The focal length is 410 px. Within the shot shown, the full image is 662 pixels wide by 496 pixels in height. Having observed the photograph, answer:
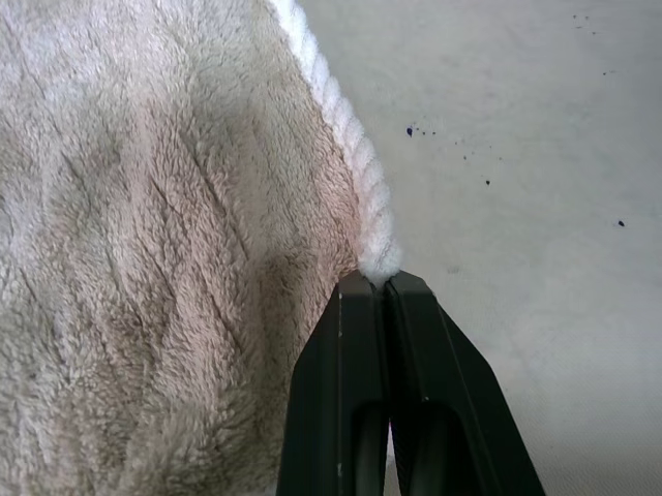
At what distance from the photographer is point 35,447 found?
0.07 meters

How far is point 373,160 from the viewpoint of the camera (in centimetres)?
12.2

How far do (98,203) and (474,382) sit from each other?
0.09 m

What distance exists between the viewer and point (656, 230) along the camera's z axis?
13.3 cm

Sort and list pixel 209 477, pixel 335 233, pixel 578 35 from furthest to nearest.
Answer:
pixel 578 35
pixel 335 233
pixel 209 477

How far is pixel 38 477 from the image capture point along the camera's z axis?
0.07m

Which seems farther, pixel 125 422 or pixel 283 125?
pixel 283 125

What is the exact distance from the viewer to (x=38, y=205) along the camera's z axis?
91mm

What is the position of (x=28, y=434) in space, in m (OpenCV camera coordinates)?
(-0.055, 0.033, 0.072)

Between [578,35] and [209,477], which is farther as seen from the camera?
[578,35]

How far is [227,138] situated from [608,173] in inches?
5.05

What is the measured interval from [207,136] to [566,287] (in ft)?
0.37

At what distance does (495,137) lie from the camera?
142 mm

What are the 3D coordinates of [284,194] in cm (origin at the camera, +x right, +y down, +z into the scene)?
(-1.2, -1.4, 10.5)

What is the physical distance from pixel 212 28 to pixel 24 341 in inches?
3.66

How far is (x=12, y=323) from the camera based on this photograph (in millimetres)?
80

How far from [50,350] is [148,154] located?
4.8 centimetres

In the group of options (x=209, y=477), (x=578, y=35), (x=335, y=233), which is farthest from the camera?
(x=578, y=35)

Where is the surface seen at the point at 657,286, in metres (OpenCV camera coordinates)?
(0.103, 0.012, 0.127)

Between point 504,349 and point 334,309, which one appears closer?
point 334,309

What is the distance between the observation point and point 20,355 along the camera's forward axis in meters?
0.08

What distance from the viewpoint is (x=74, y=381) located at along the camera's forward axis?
0.08 m
